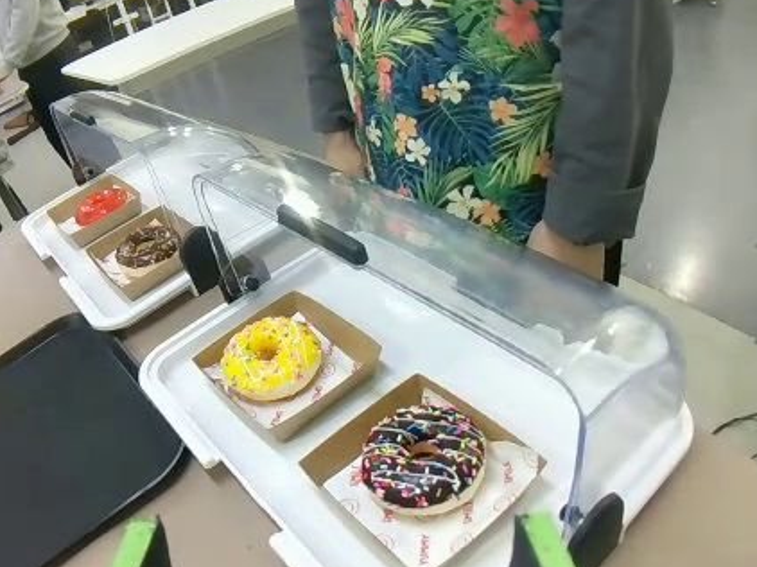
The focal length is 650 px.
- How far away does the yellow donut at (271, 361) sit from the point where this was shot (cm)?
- about 59.8 cm
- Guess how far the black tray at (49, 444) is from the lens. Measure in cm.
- about 64.0 cm
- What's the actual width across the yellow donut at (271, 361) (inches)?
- about 3.7 in
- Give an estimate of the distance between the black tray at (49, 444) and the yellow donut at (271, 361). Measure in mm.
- about 261 mm
